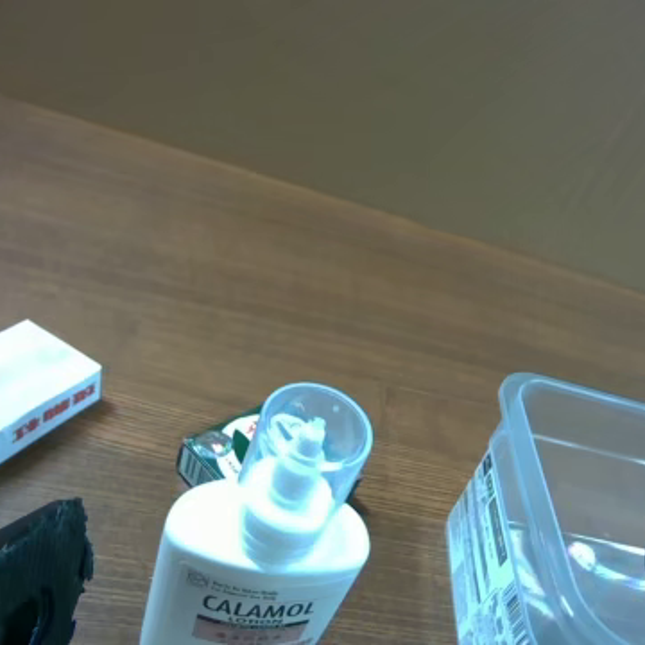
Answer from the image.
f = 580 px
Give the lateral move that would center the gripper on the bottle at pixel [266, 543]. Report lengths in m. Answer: 0.028 m left to line up with the bottle at pixel [266, 543].
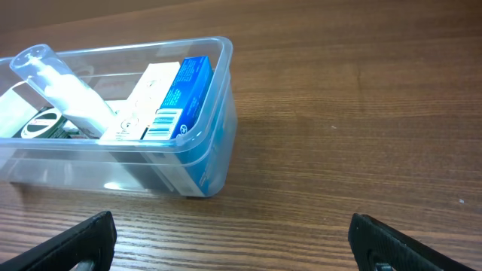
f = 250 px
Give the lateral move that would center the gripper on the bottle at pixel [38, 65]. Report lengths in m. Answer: 0.154 m left to line up with the bottle at pixel [38, 65].
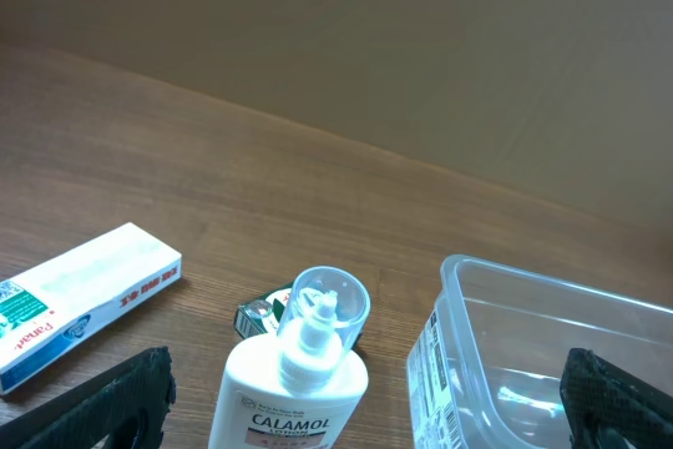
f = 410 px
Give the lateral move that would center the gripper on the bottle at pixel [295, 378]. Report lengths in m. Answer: 0.028 m left to line up with the bottle at pixel [295, 378].
